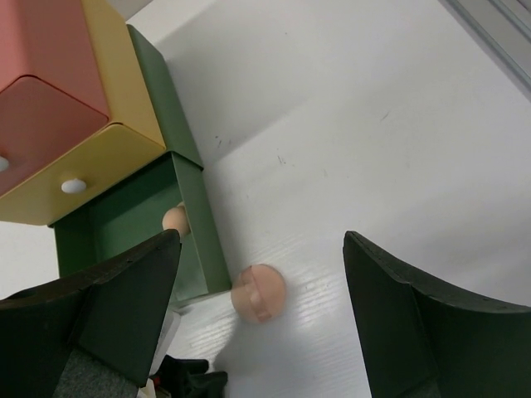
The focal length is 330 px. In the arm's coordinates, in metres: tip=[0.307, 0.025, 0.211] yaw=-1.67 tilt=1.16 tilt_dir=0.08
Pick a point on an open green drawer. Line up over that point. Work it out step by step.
Open green drawer: at (204, 240)
Spot straight below the gripper: (342, 261)
Offset right in the image ~ -0.133 m
Offset up in the image ~ 0.021 m
Image right, in the arm's axes = (cos(yaw), sin(yaw)) = (cos(-1.67), sin(-1.67)) = (-0.099, -0.995)
Image up, in the arm's axes = (-sin(yaw), cos(yaw)) = (0.995, -0.099)
Move = offset right * image right + offset up * image up = -0.133 * (-0.099, -0.995) + 0.021 * (0.995, -0.099) = (0.034, 0.130) m
New position = tip + move = (0.307, 0.025) + (0.034, 0.130) = (0.341, 0.155) m
Length of the move = sqrt(0.034**2 + 0.130**2) = 0.134 m
Lined up before moving (within 0.02 m)? 0.134 >= 0.02, so no
